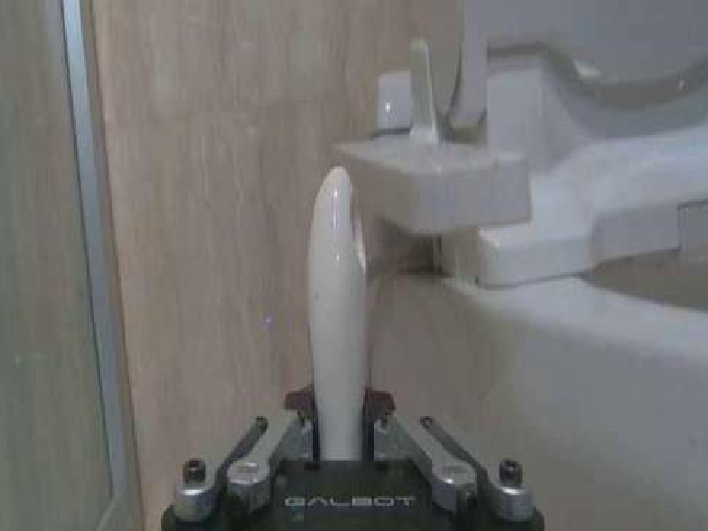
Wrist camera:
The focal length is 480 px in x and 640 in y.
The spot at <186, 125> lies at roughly 71.5 cm from the camera.
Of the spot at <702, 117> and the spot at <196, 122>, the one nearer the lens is the spot at <702, 117>.
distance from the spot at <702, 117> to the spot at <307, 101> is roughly 49.6 cm
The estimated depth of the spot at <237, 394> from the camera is 71.0 cm.
